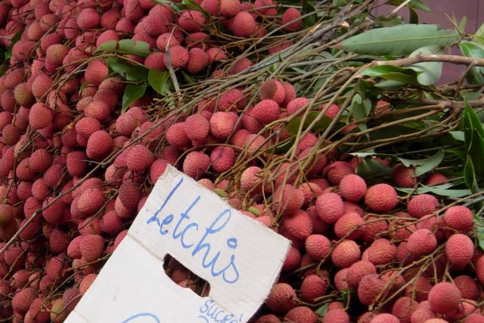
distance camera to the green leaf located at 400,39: 2.10 m
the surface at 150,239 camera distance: 2.00 m
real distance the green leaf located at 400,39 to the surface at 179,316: 0.54 m
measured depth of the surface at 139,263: 2.00 m
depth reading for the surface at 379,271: 1.91 m
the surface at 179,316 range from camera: 1.94 m
